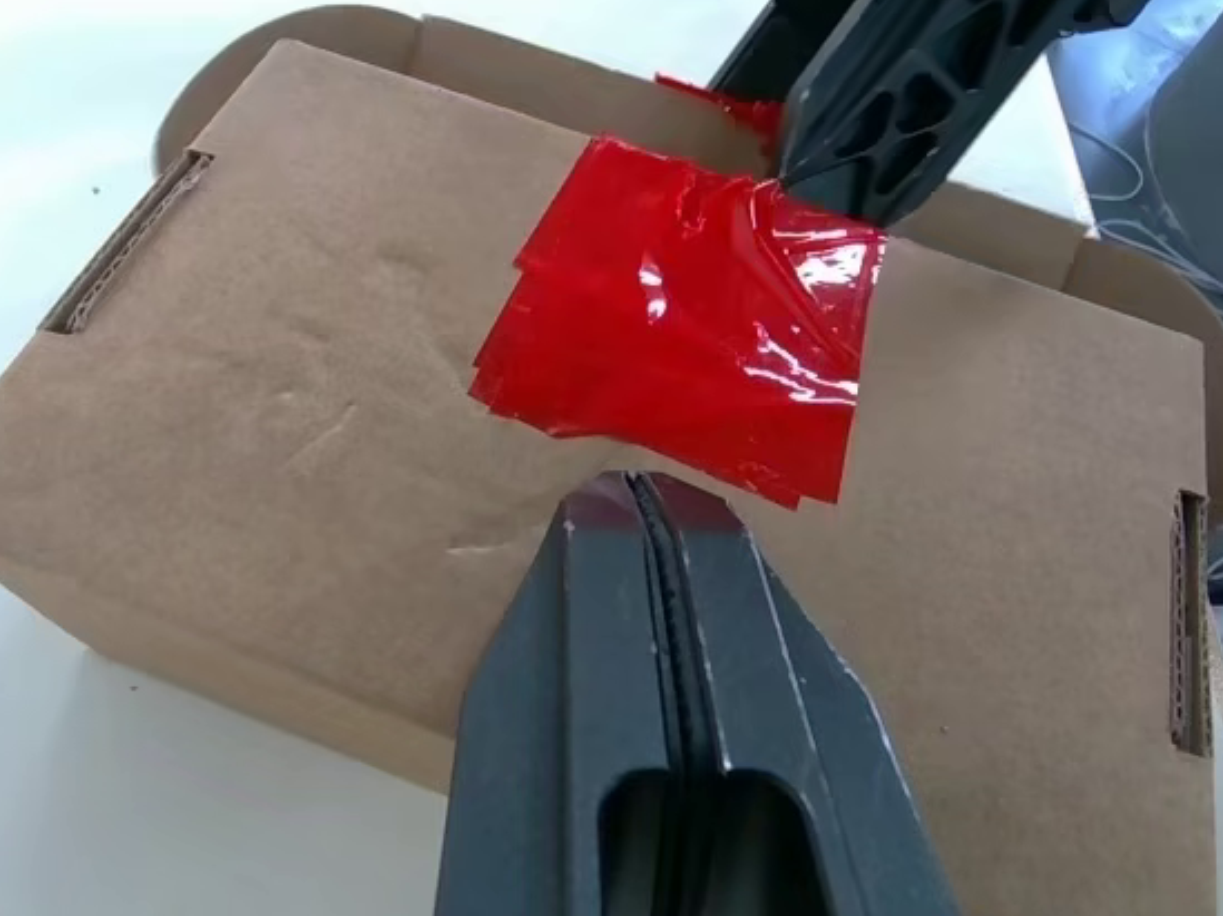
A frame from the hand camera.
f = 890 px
Side to side, the width of the red tape at (680, 319) is about 4.8 centimeters.
The camera sees the box at (235, 469) at a depth of 10.3 centimeters.
